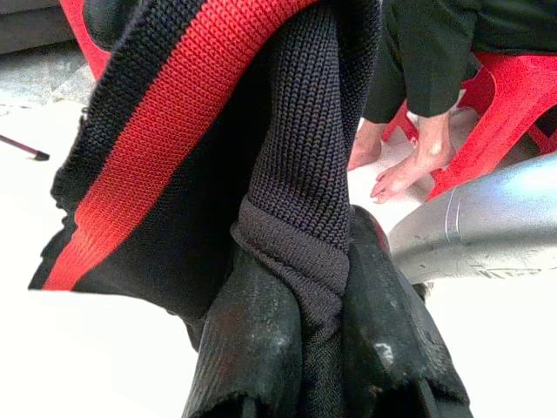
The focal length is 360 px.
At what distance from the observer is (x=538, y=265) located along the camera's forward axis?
28.0 centimetres

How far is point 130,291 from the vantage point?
0.306 ft

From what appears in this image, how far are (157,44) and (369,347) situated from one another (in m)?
0.058

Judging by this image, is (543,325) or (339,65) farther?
(543,325)

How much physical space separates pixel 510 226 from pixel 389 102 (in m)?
0.596

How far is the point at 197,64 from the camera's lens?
0.058 m

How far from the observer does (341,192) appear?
64mm

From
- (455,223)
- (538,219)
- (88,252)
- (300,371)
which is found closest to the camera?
(300,371)

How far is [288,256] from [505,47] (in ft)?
2.330

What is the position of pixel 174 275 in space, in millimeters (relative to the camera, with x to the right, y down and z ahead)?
(-27, 17, 90)

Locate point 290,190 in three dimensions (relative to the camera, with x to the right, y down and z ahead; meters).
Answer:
(0.002, -0.003, 0.064)

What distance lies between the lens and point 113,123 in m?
0.061

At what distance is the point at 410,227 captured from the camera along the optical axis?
15.23 inches

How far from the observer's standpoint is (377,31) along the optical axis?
0.063 meters

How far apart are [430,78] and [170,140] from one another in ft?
2.224

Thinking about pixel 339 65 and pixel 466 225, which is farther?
pixel 466 225

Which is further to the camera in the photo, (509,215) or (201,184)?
(509,215)

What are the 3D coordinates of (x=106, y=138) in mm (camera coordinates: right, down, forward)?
(-31, -12, 62)

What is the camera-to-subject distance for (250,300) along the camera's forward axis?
0.059 metres

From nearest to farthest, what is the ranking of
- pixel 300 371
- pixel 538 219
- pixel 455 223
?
pixel 300 371 < pixel 538 219 < pixel 455 223

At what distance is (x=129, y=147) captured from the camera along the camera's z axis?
6.3 centimetres

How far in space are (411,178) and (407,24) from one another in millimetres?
332

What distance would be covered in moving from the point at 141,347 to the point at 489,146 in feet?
2.723
